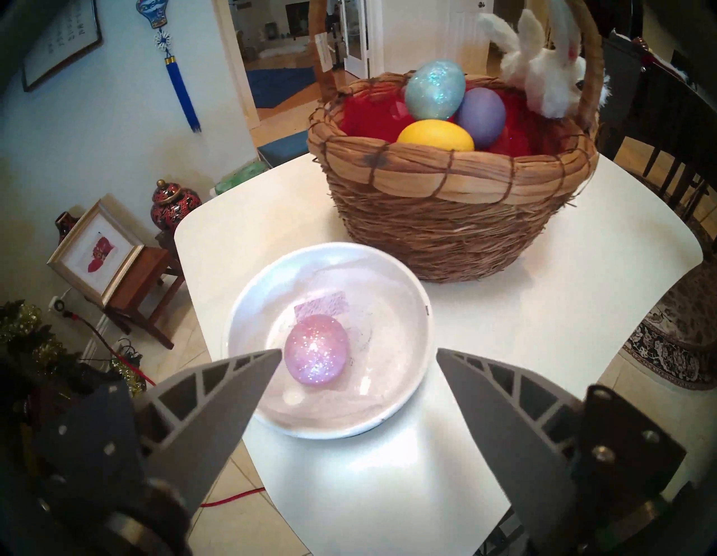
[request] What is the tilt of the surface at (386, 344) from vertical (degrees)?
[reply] 85 deg.
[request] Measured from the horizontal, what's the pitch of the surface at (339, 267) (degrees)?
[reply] 70 deg.
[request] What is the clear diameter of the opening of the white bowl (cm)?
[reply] 13 cm.
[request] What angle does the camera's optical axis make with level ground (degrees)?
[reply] 52 deg.
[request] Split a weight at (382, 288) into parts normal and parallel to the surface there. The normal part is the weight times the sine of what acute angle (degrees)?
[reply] 25 deg.
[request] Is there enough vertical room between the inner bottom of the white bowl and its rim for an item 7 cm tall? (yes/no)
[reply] No.
